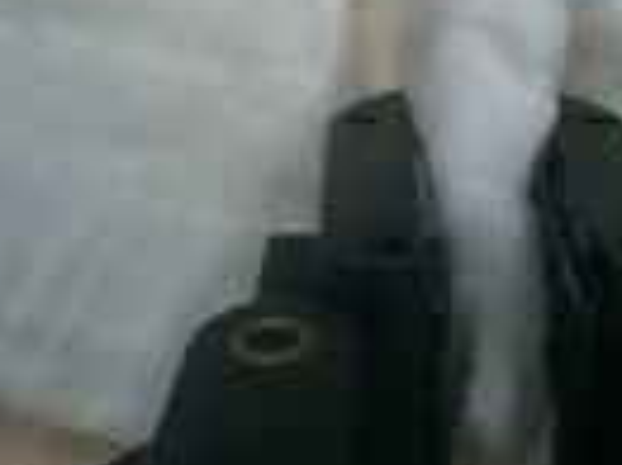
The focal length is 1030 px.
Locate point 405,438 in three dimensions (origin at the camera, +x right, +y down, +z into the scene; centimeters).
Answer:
(0.7, 1.6, 7.8)

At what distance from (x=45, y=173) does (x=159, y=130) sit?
0.036ft

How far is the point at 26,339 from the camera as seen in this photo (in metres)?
0.093

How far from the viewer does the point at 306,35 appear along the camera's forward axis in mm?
102

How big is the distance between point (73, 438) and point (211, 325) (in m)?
0.027

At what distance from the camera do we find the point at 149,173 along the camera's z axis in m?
0.097

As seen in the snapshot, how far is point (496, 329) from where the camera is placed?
8.8 cm

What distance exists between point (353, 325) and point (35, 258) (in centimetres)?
3.3

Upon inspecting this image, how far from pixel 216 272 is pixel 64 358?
15 millimetres

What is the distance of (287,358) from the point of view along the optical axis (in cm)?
7.1

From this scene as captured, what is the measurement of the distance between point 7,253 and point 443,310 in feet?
0.128

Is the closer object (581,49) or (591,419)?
(591,419)

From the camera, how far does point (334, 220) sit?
3.18 inches

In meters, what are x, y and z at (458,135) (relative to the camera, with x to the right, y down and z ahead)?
(0.013, -0.009, 0.092)

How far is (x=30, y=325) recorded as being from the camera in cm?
9.3

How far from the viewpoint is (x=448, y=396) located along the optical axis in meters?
0.087

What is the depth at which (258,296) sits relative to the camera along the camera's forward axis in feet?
0.276

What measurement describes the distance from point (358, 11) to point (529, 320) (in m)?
0.036

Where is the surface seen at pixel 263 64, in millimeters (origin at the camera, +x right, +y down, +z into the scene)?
(-4, -17, 101)
